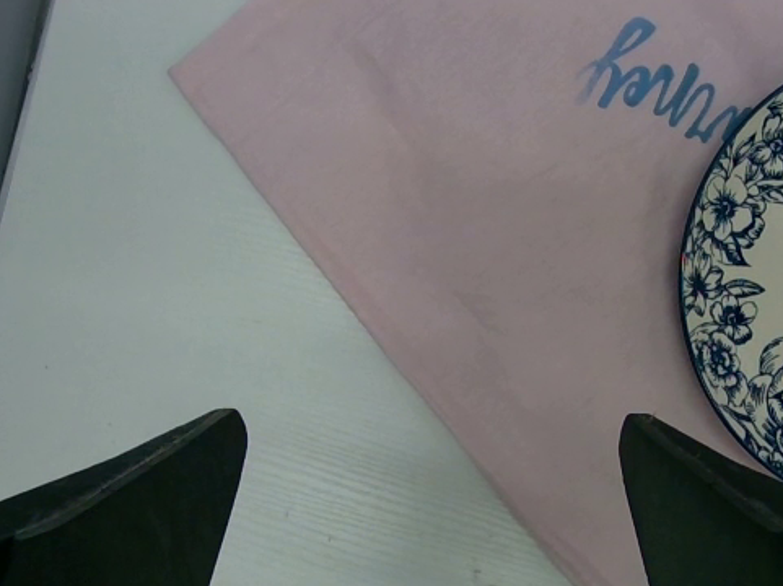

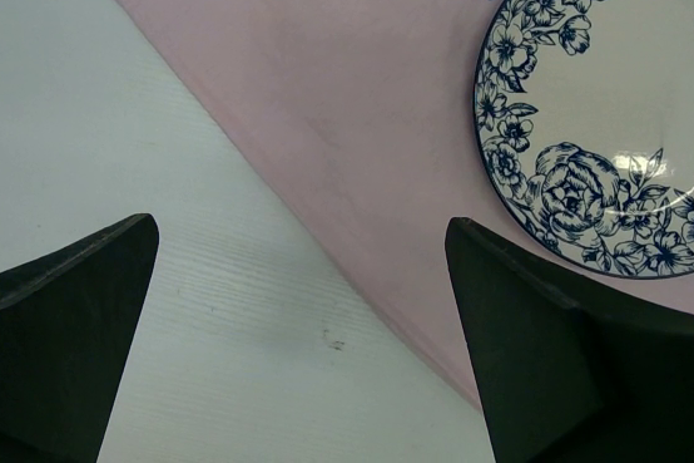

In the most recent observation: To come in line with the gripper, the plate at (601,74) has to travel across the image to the left.
